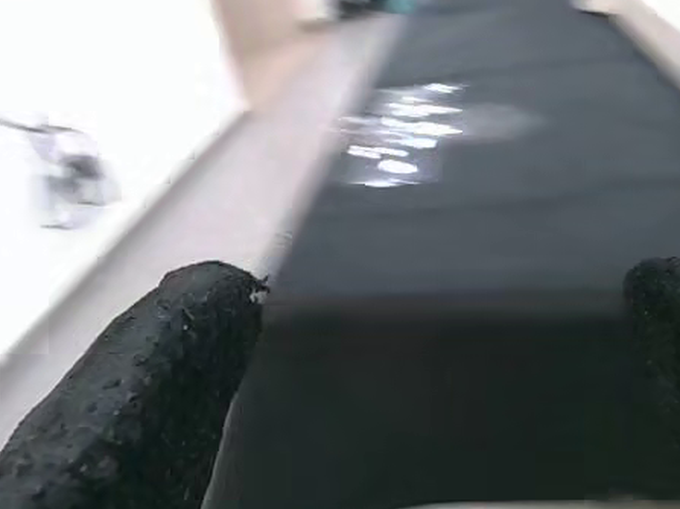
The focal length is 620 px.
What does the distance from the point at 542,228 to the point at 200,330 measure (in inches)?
9.15

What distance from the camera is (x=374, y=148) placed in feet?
1.28

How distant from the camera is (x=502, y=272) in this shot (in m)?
0.26

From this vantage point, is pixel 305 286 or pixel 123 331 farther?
pixel 305 286

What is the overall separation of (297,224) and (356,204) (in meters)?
0.03

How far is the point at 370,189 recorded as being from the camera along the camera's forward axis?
0.35m

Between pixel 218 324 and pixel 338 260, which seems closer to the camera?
pixel 218 324

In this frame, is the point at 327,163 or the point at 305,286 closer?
the point at 305,286

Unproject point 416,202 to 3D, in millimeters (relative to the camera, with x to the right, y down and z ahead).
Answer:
(41, -27, 324)

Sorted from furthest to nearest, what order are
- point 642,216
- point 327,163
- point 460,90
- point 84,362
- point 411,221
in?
1. point 460,90
2. point 327,163
3. point 411,221
4. point 642,216
5. point 84,362

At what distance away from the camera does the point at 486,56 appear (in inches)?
19.62

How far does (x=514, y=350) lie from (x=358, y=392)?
0.07 metres

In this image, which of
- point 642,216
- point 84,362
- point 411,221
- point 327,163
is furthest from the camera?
point 327,163

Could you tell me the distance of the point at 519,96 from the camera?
0.42 metres

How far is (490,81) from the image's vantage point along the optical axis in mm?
450

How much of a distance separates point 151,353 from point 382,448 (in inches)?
9.38

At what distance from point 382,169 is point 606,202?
0.13 m

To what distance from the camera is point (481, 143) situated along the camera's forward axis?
36.6cm

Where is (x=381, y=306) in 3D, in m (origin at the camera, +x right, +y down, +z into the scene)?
(0.018, 0.023, 0.268)

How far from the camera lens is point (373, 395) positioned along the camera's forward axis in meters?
0.28

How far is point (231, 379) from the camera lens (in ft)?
0.30

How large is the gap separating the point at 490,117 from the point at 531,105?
0.03 meters

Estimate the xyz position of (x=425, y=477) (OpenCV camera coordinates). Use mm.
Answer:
(41, 107, 294)
